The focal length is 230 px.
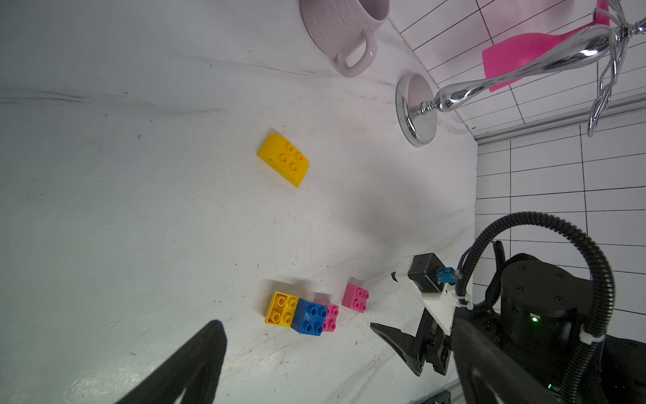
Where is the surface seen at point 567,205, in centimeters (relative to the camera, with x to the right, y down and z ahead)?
(64.7, 0.6, 63.2)

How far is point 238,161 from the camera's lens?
25.3 centimetres

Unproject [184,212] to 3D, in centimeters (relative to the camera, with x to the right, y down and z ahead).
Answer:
(-14.3, 0.8, 21.7)

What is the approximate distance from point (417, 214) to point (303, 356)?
361 mm

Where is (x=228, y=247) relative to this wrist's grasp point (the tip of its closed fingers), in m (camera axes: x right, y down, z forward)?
(-0.113, -0.006, 0.147)

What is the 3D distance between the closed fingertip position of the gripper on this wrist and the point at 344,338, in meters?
0.295

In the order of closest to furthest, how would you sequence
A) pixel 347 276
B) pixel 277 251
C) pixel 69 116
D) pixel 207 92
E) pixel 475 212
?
pixel 69 116
pixel 207 92
pixel 277 251
pixel 347 276
pixel 475 212

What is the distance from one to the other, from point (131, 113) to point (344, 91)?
11.10 inches

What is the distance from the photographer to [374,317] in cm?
40.3

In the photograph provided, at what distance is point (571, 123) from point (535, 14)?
1.293 ft

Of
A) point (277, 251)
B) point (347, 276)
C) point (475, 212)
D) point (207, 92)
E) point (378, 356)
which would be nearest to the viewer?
point (207, 92)

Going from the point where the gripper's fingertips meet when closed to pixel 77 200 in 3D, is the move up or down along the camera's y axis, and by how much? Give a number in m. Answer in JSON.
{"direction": "up", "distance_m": 0.052}

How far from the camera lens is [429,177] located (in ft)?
1.891

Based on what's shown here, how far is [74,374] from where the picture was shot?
16.6 cm

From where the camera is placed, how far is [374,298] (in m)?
0.405

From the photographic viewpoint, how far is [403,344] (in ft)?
0.924

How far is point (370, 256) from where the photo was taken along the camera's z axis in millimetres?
403

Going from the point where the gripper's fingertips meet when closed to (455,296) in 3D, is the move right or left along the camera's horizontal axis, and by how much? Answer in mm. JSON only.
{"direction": "right", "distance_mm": 132}

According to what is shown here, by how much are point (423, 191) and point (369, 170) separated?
0.203 metres

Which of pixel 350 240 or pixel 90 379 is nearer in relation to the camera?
pixel 90 379

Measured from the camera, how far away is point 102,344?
17.6 cm

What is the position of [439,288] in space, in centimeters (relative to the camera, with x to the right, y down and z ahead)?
(11.4, 8.7, 24.7)

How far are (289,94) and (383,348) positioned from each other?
16.86 inches

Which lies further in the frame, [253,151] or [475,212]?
[475,212]

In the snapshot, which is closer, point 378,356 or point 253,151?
point 253,151

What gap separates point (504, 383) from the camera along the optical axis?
2.59 inches

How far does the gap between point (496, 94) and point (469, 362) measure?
726mm
